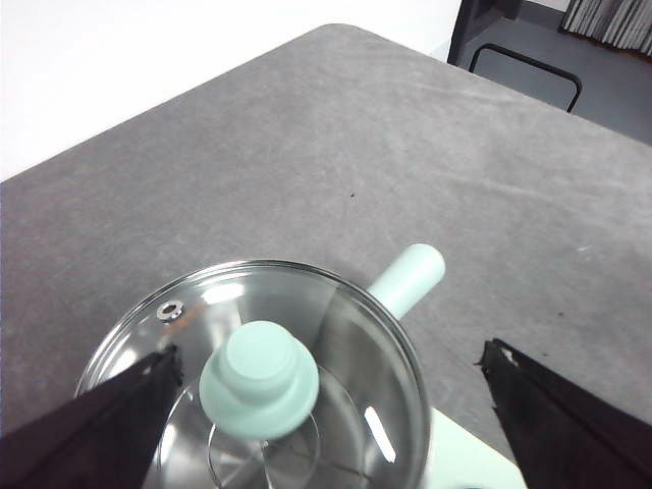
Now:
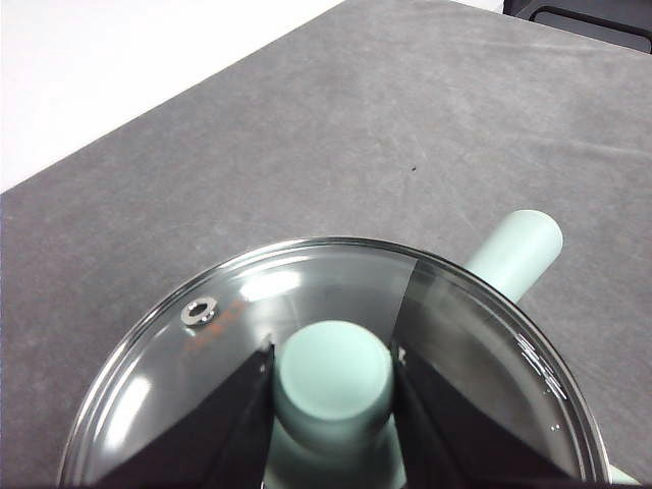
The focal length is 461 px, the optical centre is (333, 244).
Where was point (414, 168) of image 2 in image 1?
[352, 195]
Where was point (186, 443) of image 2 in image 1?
on the gripper
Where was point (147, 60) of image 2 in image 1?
[120, 81]
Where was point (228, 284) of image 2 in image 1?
[192, 291]
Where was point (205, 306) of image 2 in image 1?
[174, 306]
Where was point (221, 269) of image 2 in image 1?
[188, 279]
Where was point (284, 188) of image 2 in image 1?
[239, 206]
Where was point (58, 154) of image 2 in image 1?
[32, 161]
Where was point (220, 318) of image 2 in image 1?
[185, 315]
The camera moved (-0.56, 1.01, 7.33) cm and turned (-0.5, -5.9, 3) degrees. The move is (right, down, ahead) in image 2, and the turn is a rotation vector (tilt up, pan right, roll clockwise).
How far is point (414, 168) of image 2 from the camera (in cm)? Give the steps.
Match in image 1: (352, 195)
Lens distortion: small
Corrected for the turn = (352, 195) rotated by (0.5, 5.9, -3) degrees = (397, 188)
Disparity in y = 188 - 168 = 20 px
Pixels from centre = 188 - 244 = -56 px
Depth = (focal length * move down - pixels from centre * move ahead) / disparity = (461 * 1.01 - (-56) * 7.33) / 20 = (465.61 - (-410.48)) / 20 = 876.09 / 20 = 43.8 cm
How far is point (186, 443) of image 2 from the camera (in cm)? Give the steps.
Match in image 1: it moves with the camera, so can't triangulate
Estimated depth: about 7.7 cm
